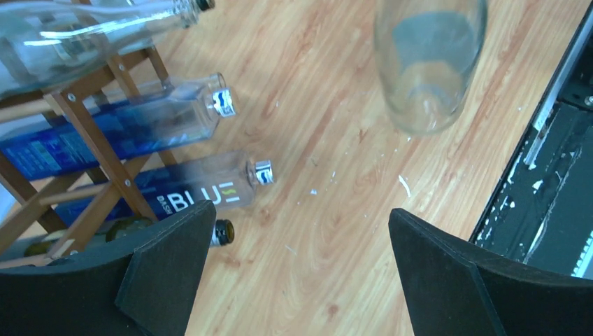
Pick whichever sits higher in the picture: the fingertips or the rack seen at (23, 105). The rack seen at (23, 105)
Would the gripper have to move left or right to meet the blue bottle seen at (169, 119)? Left
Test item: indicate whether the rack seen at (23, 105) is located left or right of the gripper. Left
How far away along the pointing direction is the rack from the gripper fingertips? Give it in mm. 152 mm
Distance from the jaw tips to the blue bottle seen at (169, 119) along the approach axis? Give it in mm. 181 mm
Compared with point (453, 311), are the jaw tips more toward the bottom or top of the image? Top
